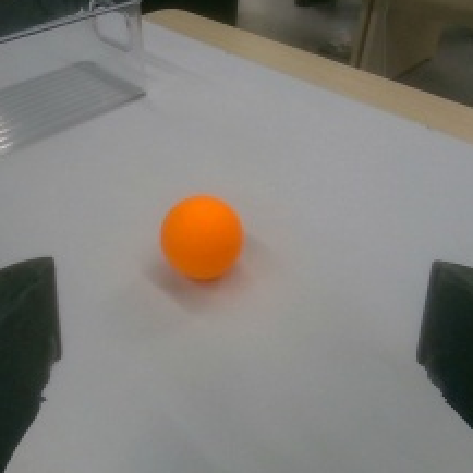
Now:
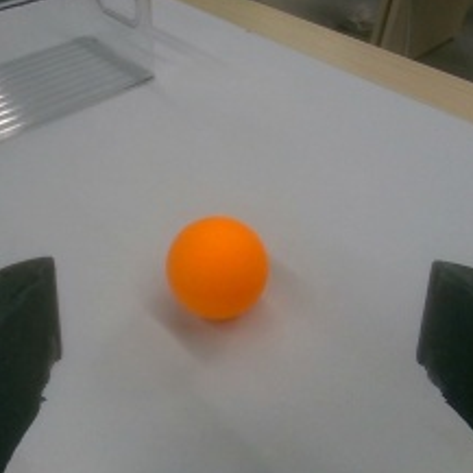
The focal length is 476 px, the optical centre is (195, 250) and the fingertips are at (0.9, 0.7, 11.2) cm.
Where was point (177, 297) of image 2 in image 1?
[170, 263]
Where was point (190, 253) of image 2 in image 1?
[181, 225]
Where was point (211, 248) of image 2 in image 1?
[199, 220]
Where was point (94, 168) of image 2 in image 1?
[95, 169]
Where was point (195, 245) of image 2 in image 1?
[185, 218]
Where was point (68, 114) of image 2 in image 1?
[72, 126]
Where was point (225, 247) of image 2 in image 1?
[210, 220]
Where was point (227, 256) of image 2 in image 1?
[212, 227]
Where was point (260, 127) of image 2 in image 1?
[240, 132]
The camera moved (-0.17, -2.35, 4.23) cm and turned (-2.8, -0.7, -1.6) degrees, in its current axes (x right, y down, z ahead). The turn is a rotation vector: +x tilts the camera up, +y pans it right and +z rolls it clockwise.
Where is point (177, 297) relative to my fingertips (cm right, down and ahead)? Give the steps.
In image 1: (170, 263)
Lens distortion: small
Without the rotation = (170, 263) rotated by (2.8, 0.7, 1.6) degrees = (176, 239)
Parallax in y = 239 - 297 = -58 px
Pixels from centre = 239 - 250 = -11 px
Depth = (focal length × move down - pixels from centre × move ahead) / parallax = (476 × (-2.35) - (-11) × 4.23) / (-58) = (-1118.6 - (-46.53)) / (-58) = -1072.07 / (-58) = 18.5 cm
Right of the camera = (x - centre x) × depth / focal length = (177 - 195) × 18.5 / 476 = -0.7 cm
Down from the camera = (y - centre y) × depth / focal length = (297 - 250) × 18.5 / 476 = 1.8 cm
From the fingertips = (right, down, depth) - fingertips = (-0.7, 1.8, 18.5) - (0.9, 0.7, 11.2) = (-1.6, 1.1, 7.3) cm
Is that point where the fingertips would close? no
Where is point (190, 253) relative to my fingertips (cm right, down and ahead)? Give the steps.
In image 1: (181, 225)
Lens distortion: small
Without the rotation = (181, 225) rotated by (2.8, 0.7, 1.6) degrees = (188, 201)
Parallax in y = 201 - 253 = -52 px
Pixels from centre = 201 - 250 = -49 px
Depth = (focal length × move down - pixels from centre × move ahead) / parallax = (476 × (-2.35) - (-49) × 4.23) / (-52) = (-1118.6 - (-207.27)) / (-52) = -911.33 / (-52) = 17.5 cm
Right of the camera = (x - centre x) × depth / focal length = (190 - 195) × 17.5 / 476 = -0.2 cm
Down from the camera = (y - centre y) × depth / focal length = (253 - 250) × 17.5 / 476 = 0.1 cm
From the fingertips = (right, down, depth) - fingertips = (-0.2, 0.1, 17.5) - (0.9, 0.7, 11.2) = (-1.1, -0.6, 6.3) cm
Is that point where the fingertips would close? no
